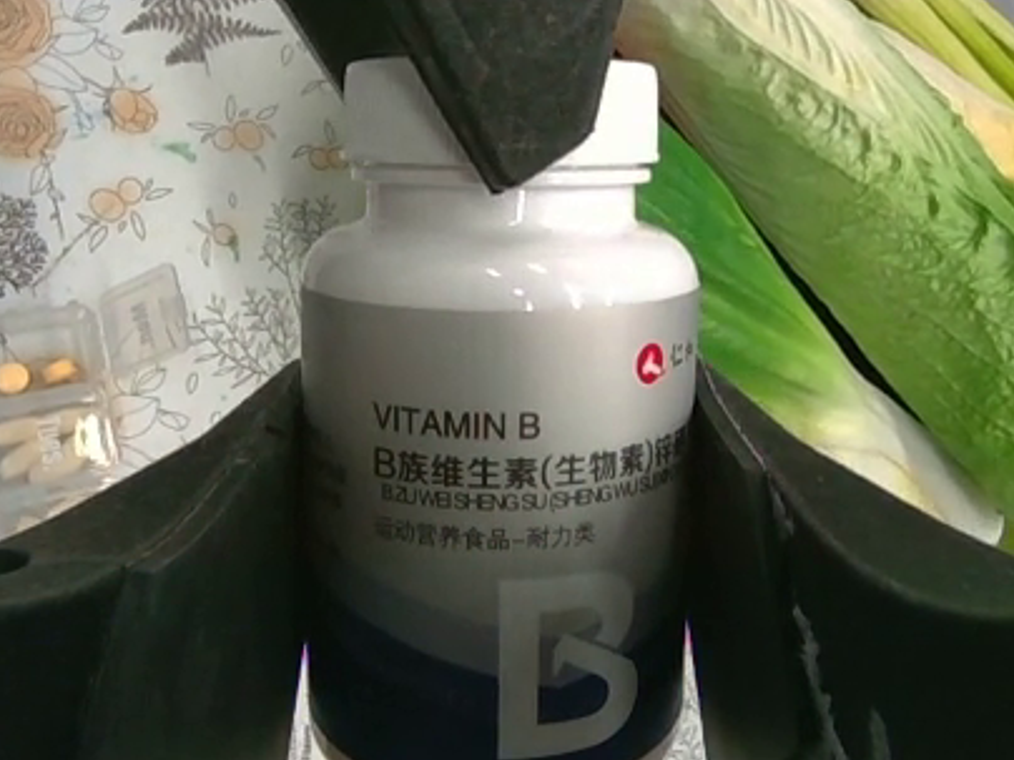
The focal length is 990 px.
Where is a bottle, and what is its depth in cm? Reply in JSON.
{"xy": [498, 342], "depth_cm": 10.3}
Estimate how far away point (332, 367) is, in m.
0.112
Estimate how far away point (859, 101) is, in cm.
32.9
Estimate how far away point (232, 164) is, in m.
0.380
